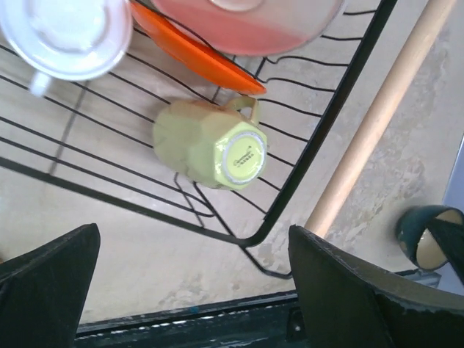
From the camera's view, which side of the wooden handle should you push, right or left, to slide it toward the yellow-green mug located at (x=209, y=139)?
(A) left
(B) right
B
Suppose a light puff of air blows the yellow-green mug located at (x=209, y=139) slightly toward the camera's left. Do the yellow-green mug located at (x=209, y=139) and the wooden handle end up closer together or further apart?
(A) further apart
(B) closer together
A
